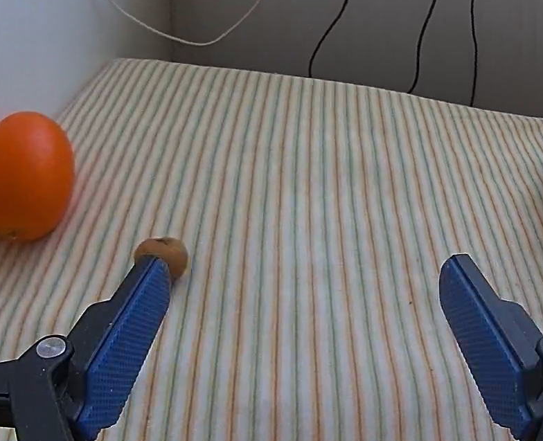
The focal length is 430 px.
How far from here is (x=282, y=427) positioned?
6.74 inches

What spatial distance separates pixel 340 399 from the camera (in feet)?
0.59

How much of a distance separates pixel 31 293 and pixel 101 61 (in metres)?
0.23

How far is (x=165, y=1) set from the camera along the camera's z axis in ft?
1.48

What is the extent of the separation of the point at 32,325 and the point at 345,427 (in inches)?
6.18

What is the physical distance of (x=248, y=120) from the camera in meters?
0.30

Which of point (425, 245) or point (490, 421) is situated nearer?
point (490, 421)

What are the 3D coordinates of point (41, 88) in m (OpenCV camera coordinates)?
(-0.167, -0.087, 0.262)

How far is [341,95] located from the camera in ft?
1.10

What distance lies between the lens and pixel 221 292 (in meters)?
0.22

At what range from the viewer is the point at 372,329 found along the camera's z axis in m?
0.21

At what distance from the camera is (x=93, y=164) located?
0.870 feet

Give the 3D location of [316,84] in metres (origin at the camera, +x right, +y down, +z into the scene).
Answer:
(0.038, -0.114, 0.342)

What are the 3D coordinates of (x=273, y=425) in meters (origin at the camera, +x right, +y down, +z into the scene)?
(-0.001, 0.090, 0.172)

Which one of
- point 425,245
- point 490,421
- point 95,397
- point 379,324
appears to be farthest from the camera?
point 425,245

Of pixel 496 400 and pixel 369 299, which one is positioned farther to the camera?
pixel 369 299

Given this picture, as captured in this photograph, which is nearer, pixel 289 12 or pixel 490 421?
pixel 490 421

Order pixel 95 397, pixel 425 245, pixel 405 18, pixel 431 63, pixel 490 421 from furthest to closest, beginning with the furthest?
pixel 431 63 > pixel 405 18 > pixel 425 245 > pixel 490 421 > pixel 95 397

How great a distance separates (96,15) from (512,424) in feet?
1.23

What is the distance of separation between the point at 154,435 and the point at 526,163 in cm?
32.1

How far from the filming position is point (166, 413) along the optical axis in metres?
0.17

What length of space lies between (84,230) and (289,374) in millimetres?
139

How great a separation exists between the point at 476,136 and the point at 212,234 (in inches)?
8.87
